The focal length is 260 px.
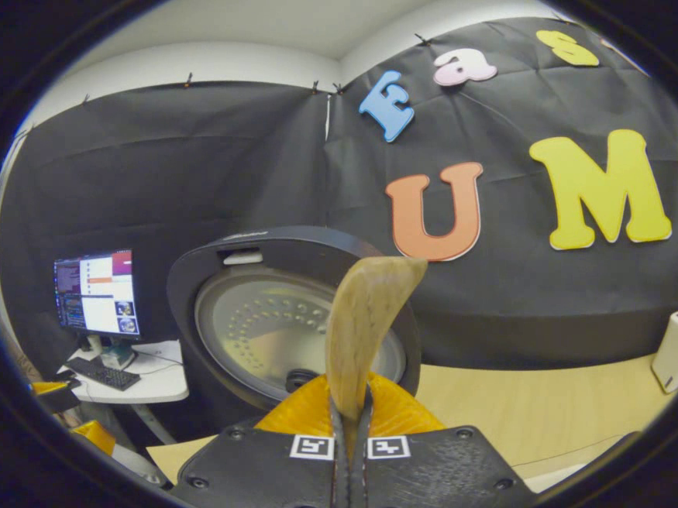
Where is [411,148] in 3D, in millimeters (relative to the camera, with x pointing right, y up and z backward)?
(246, 426, -800)

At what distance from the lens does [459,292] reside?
2.149 feet

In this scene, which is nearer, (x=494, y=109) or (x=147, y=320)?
(x=494, y=109)

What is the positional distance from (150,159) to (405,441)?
4.704 ft

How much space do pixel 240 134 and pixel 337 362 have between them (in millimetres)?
1160

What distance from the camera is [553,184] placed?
43.3cm

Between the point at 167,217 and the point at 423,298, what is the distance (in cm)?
110.9

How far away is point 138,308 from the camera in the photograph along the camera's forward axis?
0.82 m

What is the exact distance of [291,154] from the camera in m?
1.08

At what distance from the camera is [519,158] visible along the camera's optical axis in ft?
1.66

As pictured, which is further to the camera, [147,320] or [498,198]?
[147,320]

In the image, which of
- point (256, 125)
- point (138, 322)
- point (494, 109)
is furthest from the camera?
point (256, 125)

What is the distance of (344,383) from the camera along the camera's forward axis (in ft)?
0.30

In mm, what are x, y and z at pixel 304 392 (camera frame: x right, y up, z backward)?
(-17, -75, -105)

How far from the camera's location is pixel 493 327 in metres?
0.56

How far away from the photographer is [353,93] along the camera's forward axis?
41.14 inches

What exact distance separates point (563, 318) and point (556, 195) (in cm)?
33.7

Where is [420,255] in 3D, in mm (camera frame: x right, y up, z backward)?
(254, 0, -769)

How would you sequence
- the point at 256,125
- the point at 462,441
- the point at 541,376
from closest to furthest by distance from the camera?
the point at 462,441, the point at 541,376, the point at 256,125

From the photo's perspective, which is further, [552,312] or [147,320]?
[147,320]

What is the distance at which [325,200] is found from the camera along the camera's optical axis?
1.16 m

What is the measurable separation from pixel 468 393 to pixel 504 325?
0.23m

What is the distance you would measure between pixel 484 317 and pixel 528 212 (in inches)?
13.30
